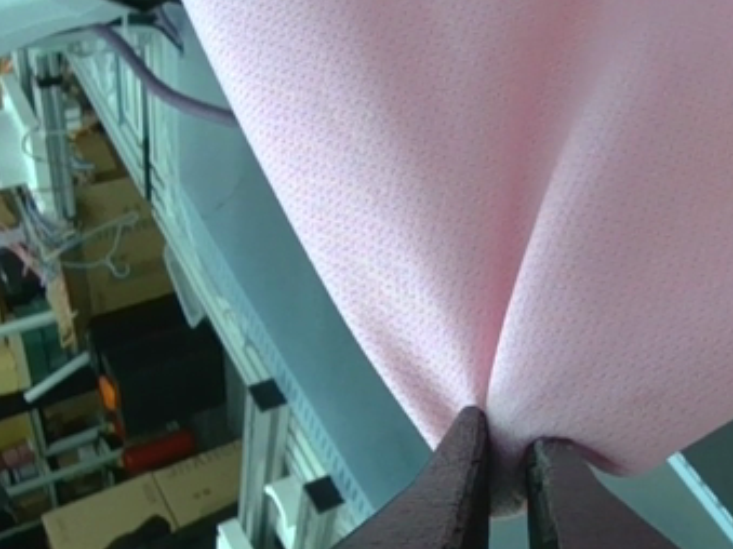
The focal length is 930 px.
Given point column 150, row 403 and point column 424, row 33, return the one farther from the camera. Point column 150, row 403.
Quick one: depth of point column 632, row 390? About 12.4 cm.
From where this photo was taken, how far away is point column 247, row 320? About 91.3 cm.
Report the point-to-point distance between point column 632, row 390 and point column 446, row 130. About 4.7 cm.
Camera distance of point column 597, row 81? About 14.0 cm.
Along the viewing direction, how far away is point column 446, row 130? About 14.0 cm.
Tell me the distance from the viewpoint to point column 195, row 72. About 82.1 cm.
